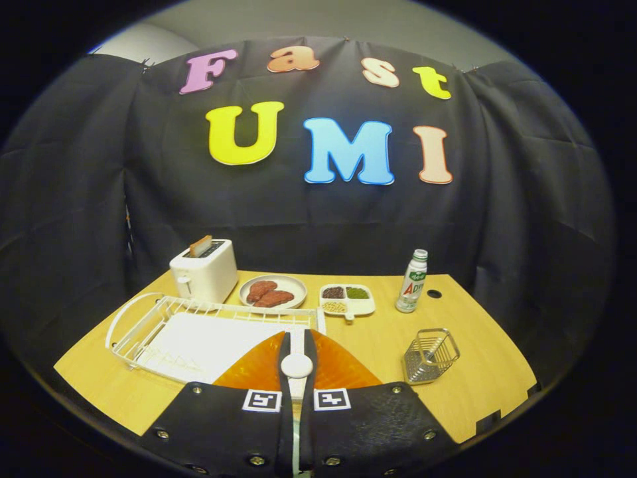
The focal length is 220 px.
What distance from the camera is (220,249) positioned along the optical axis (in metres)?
0.55

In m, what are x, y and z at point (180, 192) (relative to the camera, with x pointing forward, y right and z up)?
(0.752, -0.567, 0.228)

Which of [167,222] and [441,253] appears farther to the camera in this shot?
[441,253]

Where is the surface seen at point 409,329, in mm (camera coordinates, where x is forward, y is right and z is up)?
(458, 227, -250)

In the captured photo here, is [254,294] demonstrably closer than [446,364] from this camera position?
No

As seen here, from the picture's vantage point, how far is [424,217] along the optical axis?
2.843ft

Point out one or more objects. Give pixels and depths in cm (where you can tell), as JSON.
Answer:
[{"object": "spoon", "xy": [296, 366]}, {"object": "wire basket", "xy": [430, 355]}, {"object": "dish rack", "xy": [137, 325], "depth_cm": 30.3}, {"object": "plate", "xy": [280, 305]}, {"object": "table", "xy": [488, 372]}]

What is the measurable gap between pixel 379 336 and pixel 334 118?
868 millimetres

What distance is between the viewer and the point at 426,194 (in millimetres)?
844

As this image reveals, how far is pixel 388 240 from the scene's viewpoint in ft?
2.90

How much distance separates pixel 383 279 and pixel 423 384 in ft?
1.59

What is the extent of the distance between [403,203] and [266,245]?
596mm

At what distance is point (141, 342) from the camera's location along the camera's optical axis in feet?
1.01

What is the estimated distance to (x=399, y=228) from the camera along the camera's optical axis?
874mm

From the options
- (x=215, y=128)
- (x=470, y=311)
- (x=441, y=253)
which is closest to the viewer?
(x=470, y=311)

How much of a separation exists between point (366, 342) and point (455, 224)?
0.78 m

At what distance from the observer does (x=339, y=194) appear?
0.83m

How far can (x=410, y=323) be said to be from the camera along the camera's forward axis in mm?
482
